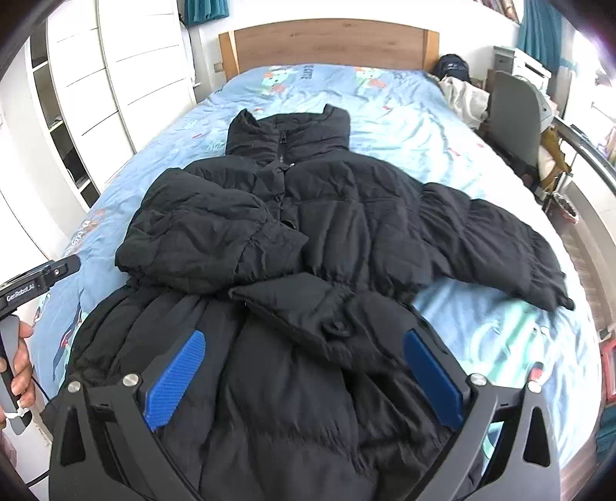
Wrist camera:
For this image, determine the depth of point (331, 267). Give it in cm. around 28.1 cm
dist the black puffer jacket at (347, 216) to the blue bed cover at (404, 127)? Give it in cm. around 57.3 cm
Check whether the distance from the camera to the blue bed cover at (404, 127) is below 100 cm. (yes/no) yes
